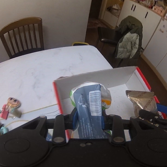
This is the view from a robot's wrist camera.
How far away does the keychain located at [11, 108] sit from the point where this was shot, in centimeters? Seen from the camera, the keychain located at [11, 108] lies at a depth of 24.3 centimeters.
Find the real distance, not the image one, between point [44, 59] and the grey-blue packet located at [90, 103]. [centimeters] Taking depth into account, point [44, 59] and the grey-blue packet located at [90, 103] are 38.2 centimeters apart.
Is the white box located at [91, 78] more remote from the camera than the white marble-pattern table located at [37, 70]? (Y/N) N
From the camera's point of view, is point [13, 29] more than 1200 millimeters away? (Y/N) N
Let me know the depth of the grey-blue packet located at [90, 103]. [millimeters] In camera coordinates, the grey-blue packet located at [90, 103] has a depth of 126 millimeters.
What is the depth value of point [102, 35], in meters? Point [102, 35] sits 1.203 meters from the camera.
